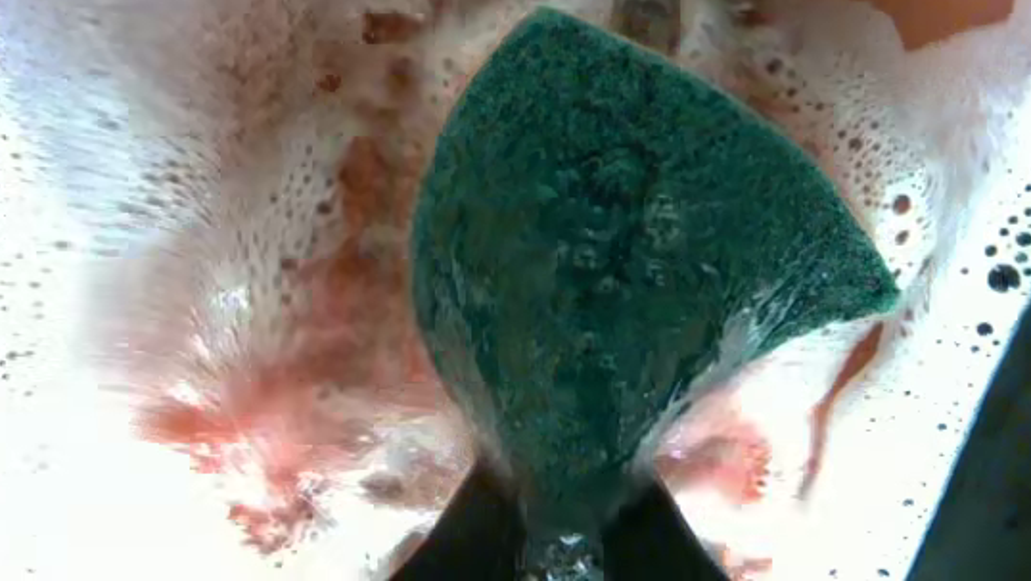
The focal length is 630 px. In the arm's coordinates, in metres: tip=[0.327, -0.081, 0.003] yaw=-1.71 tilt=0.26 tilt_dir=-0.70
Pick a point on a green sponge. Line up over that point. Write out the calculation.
Green sponge: at (637, 255)
Where the gripper would land: (553, 450)
Error right in the image ≈ 0.008 m
Error up in the image ≈ 0.036 m
Image right, in the arm's axes = (cos(yaw), sin(yaw)) = (cos(-1.71), sin(-1.71)) = (-0.139, -0.990)
Image up, in the arm's axes = (-sin(yaw), cos(yaw)) = (0.990, -0.139)
Move = error right × image right + error up × image up = 0.008 × (-0.139, -0.990) + 0.036 × (0.990, -0.139) = (0.035, -0.013) m
New position = tip + move = (0.327, -0.081) + (0.035, -0.013) = (0.362, -0.094) m
Length of the move = √(0.035² + (-0.013)²) = 0.037 m
Lined up before the move (within 0.02 m)? 0.037 ≥ 0.02, so no
